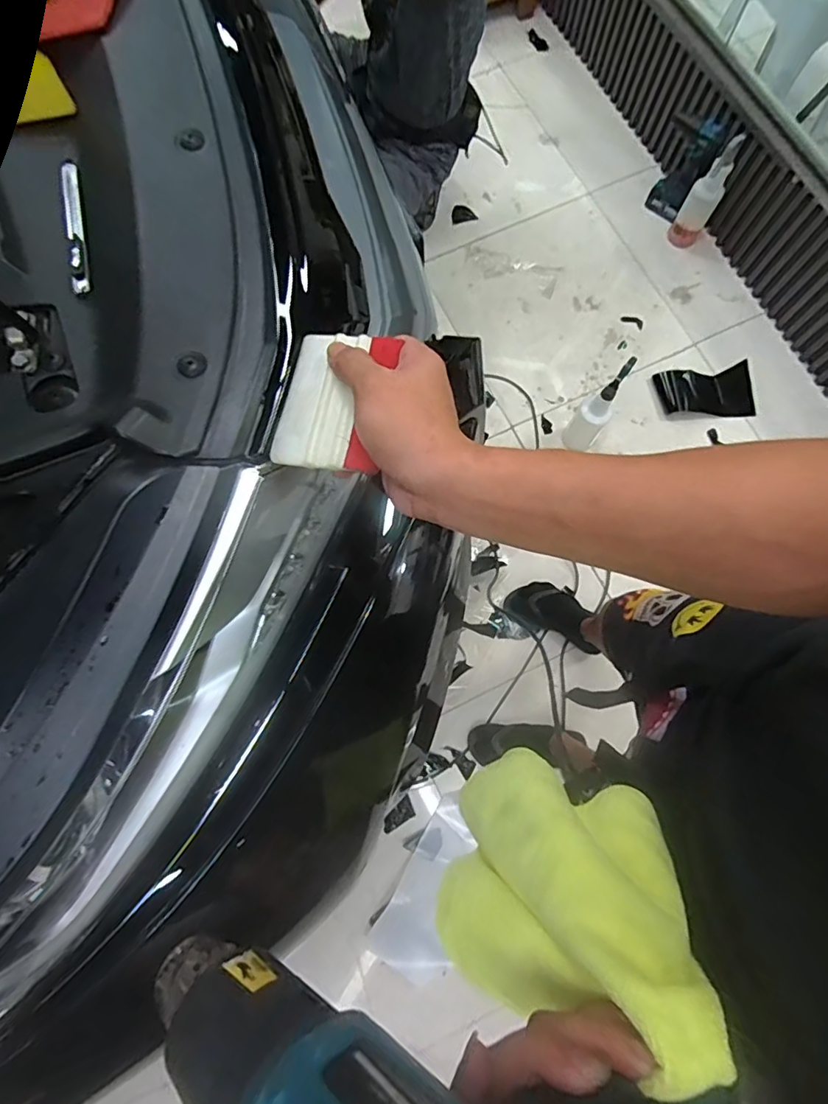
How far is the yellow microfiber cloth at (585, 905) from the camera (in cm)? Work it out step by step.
Edge pixels: (528, 749), (645, 1096)
Physical size across the view ≈ 22.2 cm
Size in the image = √((645 - 528)² + (1096 - 749)²) = 366 px
Focal length ≈ 530 px
Depth = focal length × physical size / size in the image = 530 × 22.2 / 366 = 32.1 cm
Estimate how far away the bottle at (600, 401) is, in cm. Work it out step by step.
Edge pixels: (632, 356), (570, 449)
Physical size across the view ≈ 28.3 cm
Size in the image = √((632 - 570)² + (449 - 356)²) = 112 px
Depth = focal length × physical size / size in the image = 530 × 28.3 / 112 = 133.9 cm
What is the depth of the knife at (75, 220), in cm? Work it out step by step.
Edge pixels: (68, 161), (82, 296)
Physical size across the view ≈ 10.3 cm
Size in the image = √((82 - 68)² + (296 - 161)²) = 136 px
Depth = focal length × physical size / size in the image = 530 × 10.3 / 136 = 40.1 cm
